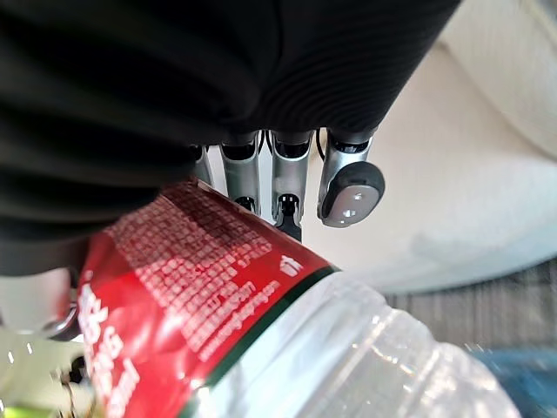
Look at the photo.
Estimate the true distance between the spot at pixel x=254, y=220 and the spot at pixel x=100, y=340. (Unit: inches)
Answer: 2.2 inches
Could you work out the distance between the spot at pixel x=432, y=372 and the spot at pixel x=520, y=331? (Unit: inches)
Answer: 25.5 inches
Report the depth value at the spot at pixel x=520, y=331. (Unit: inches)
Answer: 19.7 inches
